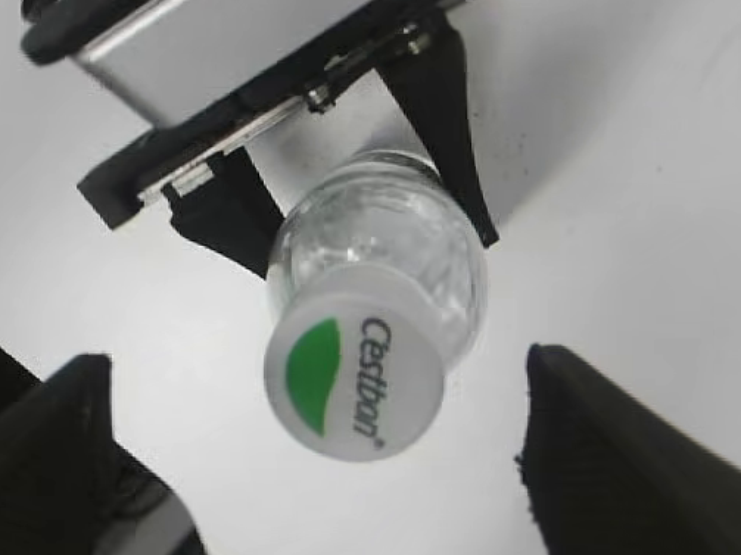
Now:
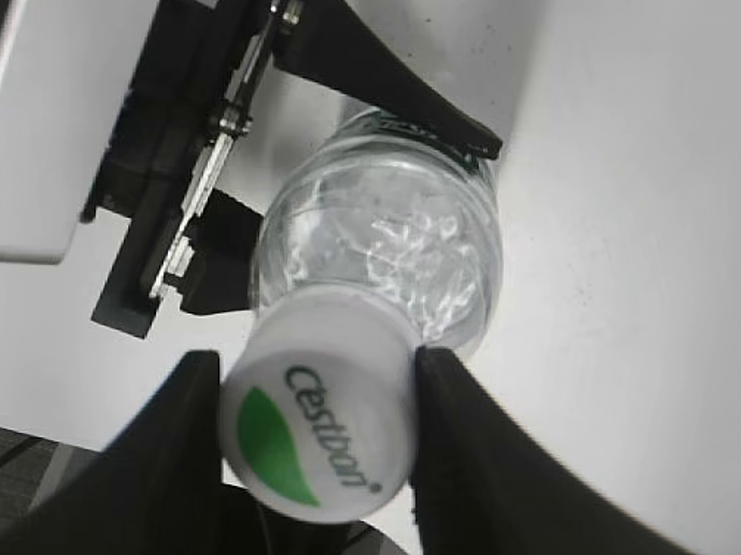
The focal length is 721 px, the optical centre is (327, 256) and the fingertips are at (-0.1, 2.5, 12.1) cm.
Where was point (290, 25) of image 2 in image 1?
[409, 52]
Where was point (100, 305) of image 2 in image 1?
[92, 177]
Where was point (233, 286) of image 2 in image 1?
[235, 229]
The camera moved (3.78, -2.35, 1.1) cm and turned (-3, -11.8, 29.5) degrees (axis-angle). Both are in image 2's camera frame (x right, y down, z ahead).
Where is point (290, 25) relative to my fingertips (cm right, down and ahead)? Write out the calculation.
Same point in image 1: (409, 52)
Lens distortion: small
Without the rotation = (409, 52) rotated by (3, 11.8, -29.5) degrees = (432, -48)
Parallax in x = 432 − 290 = 142 px
Pixels from centre = 432 − 327 = 105 px
Depth = (focal length × move right − pixels from centre × move ahead) ÷ parallax = (721 × 3.78 − 105 × 1.1) ÷ 142 = (2725.38 − 115.5) ÷ 142 = 2609.88 ÷ 142 = 18.4 cm
Right of the camera = (x − centre x) × depth ÷ focal length = (290 − 327) × 18.4 ÷ 721 = -0.9 cm
Down from the camera = (y − centre y) × depth ÷ focal length = (25 − 256) × 18.4 ÷ 721 = -5.9 cm
From the fingertips = (right, down, depth) − fingertips = (-0.9, -5.9, 18.4) − (-0.1, 2.5, 12.1) = (-0.8, -8.4, 6.3) cm
Would closing now pinch that exact spot? no
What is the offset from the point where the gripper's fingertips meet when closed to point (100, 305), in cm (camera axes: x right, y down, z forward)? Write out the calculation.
Same point in image 1: (92, 177)
Lens distortion: small
Without the rotation = (92, 177) rotated by (3, 11.8, -29.5) degrees = (224, 229)
Parallax in x = 224 − 100 = 124 px
Pixels from centre = 224 − 327 = -103 px
Depth = (focal length × move right − pixels from centre × move ahead) ÷ parallax = (721 × 3.78 − (-103) × 1.1) ÷ 124 = (2725.38 − (-113.3)) ÷ 124 = 2838.68 ÷ 124 = 22.9 cm
Right of the camera = (x − centre x) × depth ÷ focal length = (100 − 327) × 22.9 ÷ 721 = -7.2 cm
Down from the camera = (y − centre y) × depth ÷ focal length = (305 − 256) × 22.9 ÷ 721 = 1.6 cm
From the fingertips = (right, down, depth) − fingertips = (-7.2, 1.6, 22.9) − (-0.1, 2.5, 12.1) = (-7.1, -0.9, 10.8) cm
Would closing now pinch that exact spot? no
